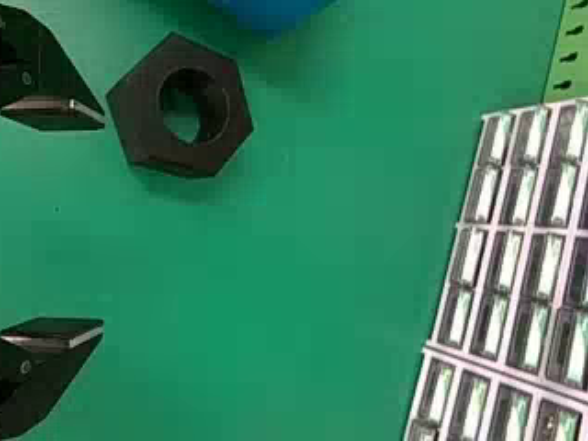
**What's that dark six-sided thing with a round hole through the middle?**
It is a black hex nut.

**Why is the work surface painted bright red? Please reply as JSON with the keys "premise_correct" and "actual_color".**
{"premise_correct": false, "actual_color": "green"}

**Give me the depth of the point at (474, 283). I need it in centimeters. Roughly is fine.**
about 49 centimetres

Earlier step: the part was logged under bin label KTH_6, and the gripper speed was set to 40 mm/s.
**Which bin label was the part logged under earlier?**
KTH_6

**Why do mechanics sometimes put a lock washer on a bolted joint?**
It is meant to help keep the fastener from working loose under vibration.

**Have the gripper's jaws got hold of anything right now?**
Nothing, the jaws are empty

